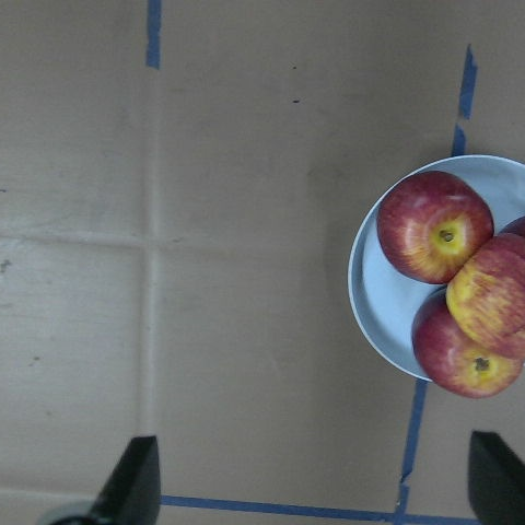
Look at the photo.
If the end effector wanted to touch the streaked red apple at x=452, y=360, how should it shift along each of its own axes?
You'd move 0.114 metres to the right, 0.029 metres down and 0.197 metres forward.
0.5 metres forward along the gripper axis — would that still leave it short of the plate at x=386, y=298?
no
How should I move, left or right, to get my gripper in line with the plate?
Right, that's it.
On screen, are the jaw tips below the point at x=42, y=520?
No.
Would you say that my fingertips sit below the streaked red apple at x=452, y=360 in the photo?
Yes.
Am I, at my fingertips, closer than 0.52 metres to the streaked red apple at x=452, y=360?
yes
